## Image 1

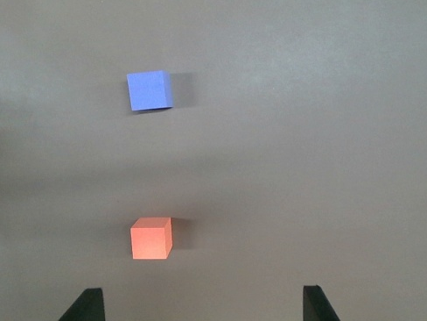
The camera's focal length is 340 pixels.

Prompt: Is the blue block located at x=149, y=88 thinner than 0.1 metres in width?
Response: Yes.

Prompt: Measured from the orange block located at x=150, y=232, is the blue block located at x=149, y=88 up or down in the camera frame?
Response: up

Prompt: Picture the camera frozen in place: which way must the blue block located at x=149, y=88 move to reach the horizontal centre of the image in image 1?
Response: right

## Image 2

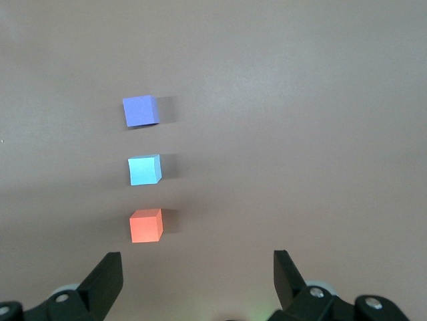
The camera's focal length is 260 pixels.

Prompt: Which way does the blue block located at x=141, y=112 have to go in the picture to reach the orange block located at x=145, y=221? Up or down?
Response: down

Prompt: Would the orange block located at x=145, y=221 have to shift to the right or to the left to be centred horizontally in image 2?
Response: right

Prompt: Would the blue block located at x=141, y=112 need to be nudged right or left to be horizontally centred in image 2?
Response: right

